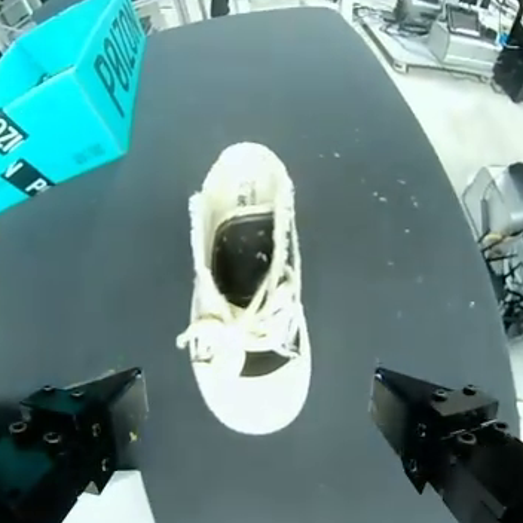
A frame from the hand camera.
**Question:** If the shoe tows the shoebox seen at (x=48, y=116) behind it, which way is the pair heading in the image, left or right?
**Answer:** right

**Question:** Which side should I shove the shoebox from, left or right, so it slides out of the frame across the more distant side edge?
**Answer:** left

